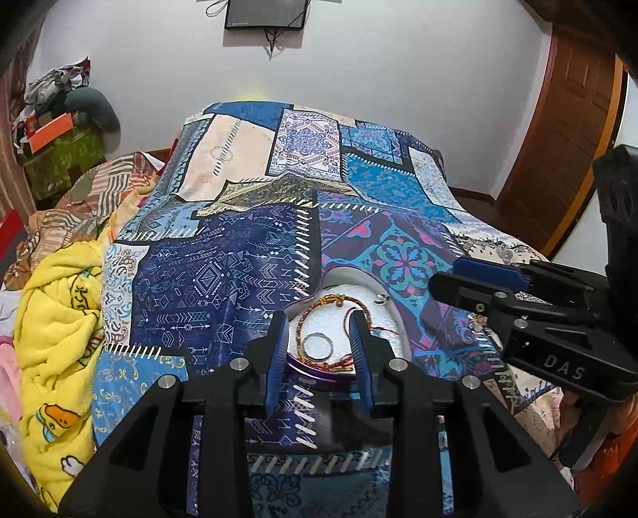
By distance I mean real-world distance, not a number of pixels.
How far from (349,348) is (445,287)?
0.079m

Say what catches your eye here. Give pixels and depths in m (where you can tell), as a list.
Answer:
- yellow blanket (55,330)
- orange box (52,130)
- wooden door (558,132)
- beaded bracelet (314,313)
- purple heart-shaped jewelry box (397,316): 0.182 m
- screen (264,14)

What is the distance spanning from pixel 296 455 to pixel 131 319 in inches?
8.48

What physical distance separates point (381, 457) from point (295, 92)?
1463 millimetres

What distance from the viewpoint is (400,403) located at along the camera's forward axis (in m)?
0.061

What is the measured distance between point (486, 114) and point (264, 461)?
82.93 inches

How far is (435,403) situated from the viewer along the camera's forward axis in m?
0.061

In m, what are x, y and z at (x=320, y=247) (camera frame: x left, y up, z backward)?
(0.000, 0.010, -0.253)

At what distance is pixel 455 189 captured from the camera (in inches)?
70.32

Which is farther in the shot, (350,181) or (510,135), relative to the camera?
(510,135)

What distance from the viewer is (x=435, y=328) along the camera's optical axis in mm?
216

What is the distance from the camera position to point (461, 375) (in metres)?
0.183

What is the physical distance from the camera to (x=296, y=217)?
11.16 inches

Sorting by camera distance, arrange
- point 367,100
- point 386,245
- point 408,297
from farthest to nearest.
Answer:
1. point 367,100
2. point 386,245
3. point 408,297

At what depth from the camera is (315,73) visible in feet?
3.494

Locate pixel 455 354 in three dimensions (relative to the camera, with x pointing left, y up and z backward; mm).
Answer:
(-135, -97, -203)

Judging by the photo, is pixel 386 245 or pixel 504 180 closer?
pixel 386 245

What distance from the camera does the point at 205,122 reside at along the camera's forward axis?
0.480 metres
